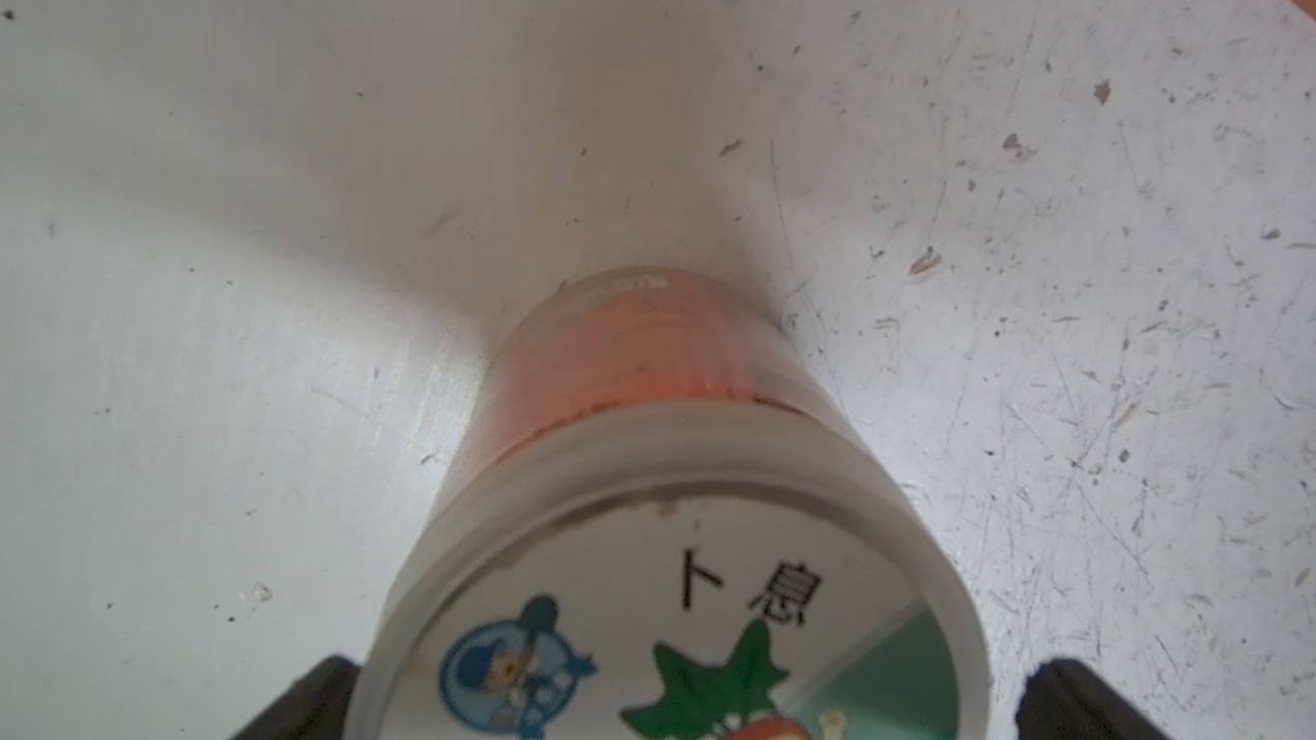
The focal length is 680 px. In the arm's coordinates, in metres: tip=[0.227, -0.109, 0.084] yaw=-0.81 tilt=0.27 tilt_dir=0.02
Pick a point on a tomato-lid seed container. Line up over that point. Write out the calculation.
Tomato-lid seed container: at (670, 709)
Where the gripper would land: (706, 693)
Error right in the image ≈ -0.007 m
Error up in the image ≈ 0.014 m, ignoring height (the point only appears below the landing spot because of the viewpoint)
Image right, in the arm's axes = (cos(yaw), sin(yaw)) = (cos(-0.81), sin(-0.81)) = (0.689, -0.724)
Image up, in the arm's axes = (-sin(yaw), cos(yaw)) = (0.724, 0.689)
Move = error right · image right + error up · image up = -0.007 · (0.689, -0.724) + 0.014 · (0.724, 0.689) = (0.005, 0.015) m
Target = tip + move = (0.227, -0.109) + (0.005, 0.015) = (0.232, -0.094) m
Length of the move = √(0.005² + 0.015²) = 0.016 m
Lined up to begin with (within 0.02 m)? 0.016 < 0.02, so yes
